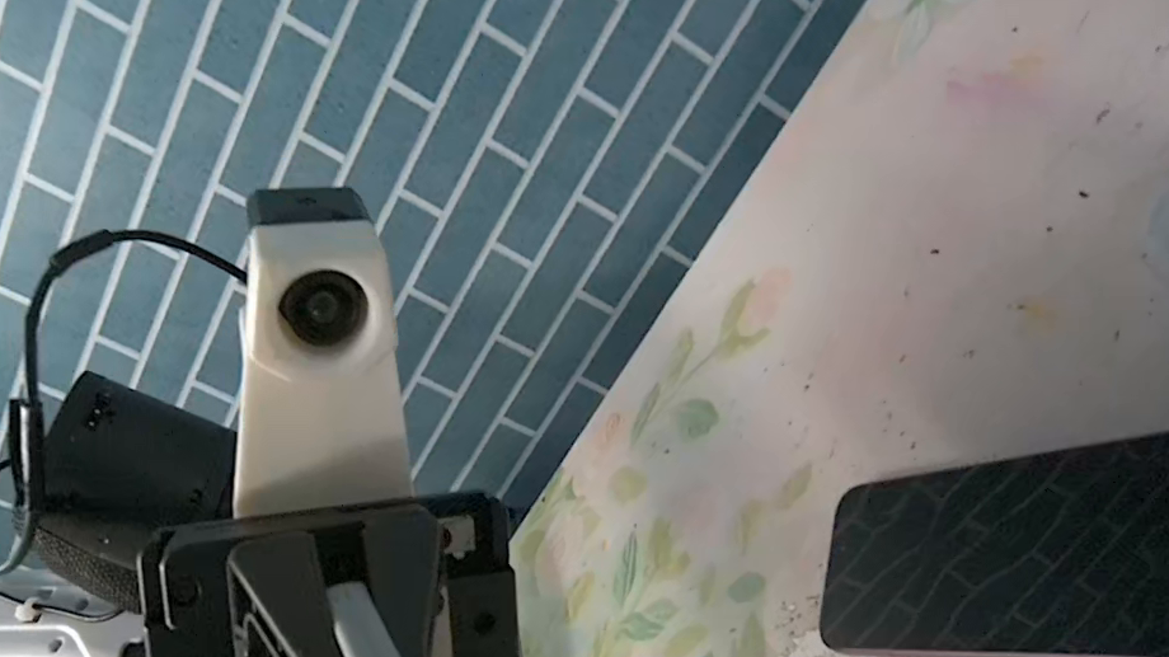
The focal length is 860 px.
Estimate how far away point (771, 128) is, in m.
0.654
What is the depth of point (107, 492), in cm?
26.3
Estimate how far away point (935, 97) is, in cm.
46.0
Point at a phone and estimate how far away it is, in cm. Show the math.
Pixel: (1064, 553)
Opposite edges: (1024, 458), (1024, 655)
Span in pixels = 655 − 458 = 197 px
Real span ≈ 6.9 cm
Depth = focal length × real span / span in pixels = 860 × 6.9 / 197 = 30.1 cm
